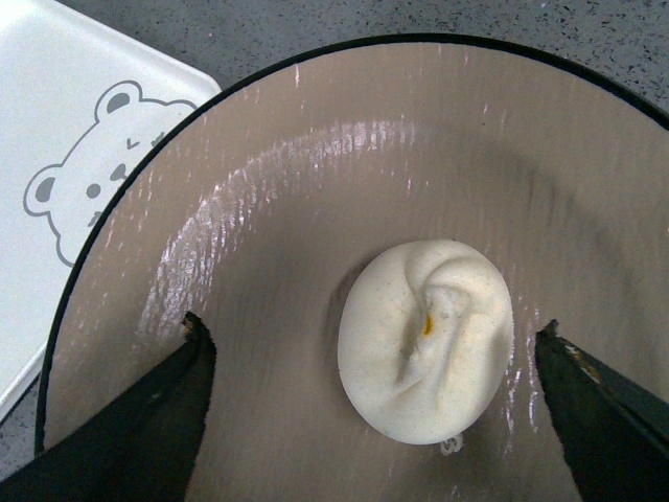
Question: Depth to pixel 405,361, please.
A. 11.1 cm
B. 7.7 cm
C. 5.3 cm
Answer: A.

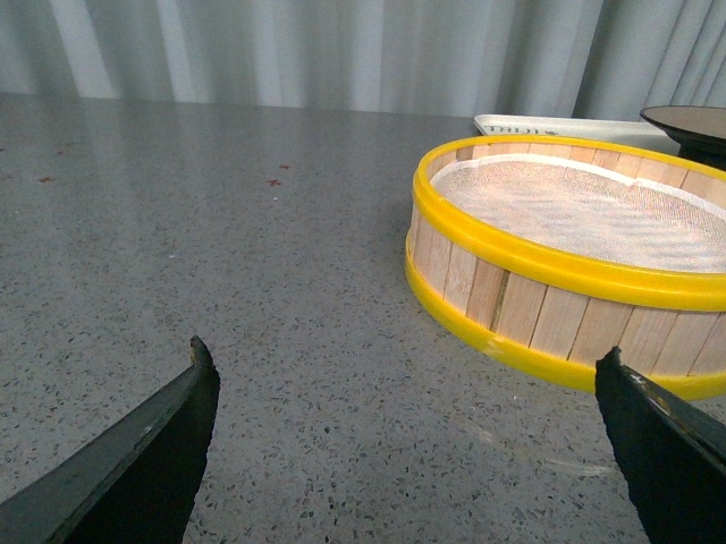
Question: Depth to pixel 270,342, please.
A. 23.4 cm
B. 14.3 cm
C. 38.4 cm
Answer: A.

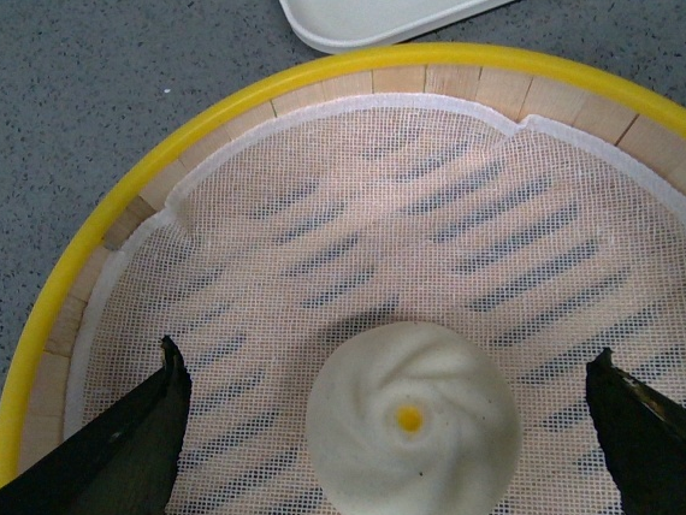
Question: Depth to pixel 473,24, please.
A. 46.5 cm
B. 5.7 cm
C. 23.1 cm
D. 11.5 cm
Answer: C.

